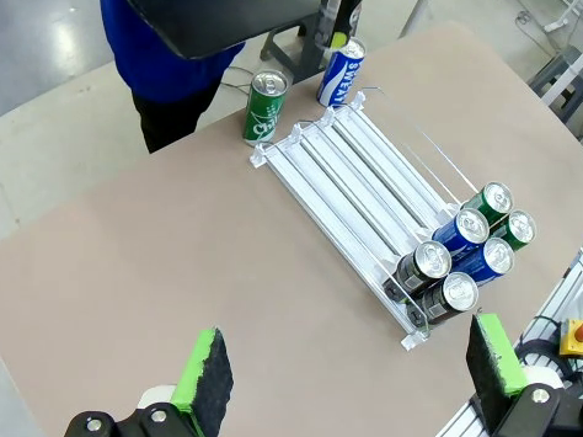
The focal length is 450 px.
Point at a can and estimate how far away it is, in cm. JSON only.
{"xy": [269, 85], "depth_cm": 60.8}
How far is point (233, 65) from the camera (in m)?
1.944
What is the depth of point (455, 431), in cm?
72.0
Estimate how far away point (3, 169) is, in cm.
143.9
